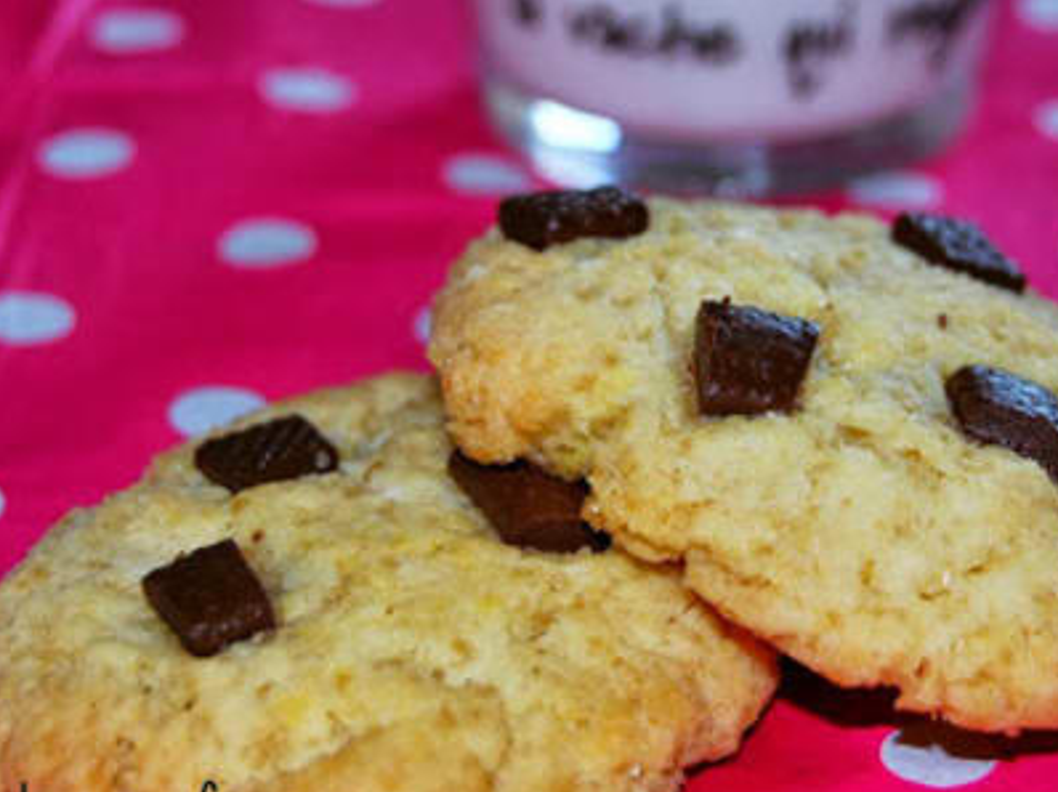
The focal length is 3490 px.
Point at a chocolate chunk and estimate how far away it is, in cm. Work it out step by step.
Location: (527, 503)
Opposite edges: (450, 466), (610, 543)
Size in pixels = √((610 − 450)² + (543 − 466)²) = 178 px
True size ≈ 1.6 cm
Depth = focal length × true size ÷ size in pixels = 3490 × 1.6 ÷ 178 = 31.4 cm
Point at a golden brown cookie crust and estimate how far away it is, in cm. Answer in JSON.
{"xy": [854, 463], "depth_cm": 31.7}
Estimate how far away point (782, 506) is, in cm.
31.2
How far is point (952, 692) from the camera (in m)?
0.310
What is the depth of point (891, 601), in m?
0.310
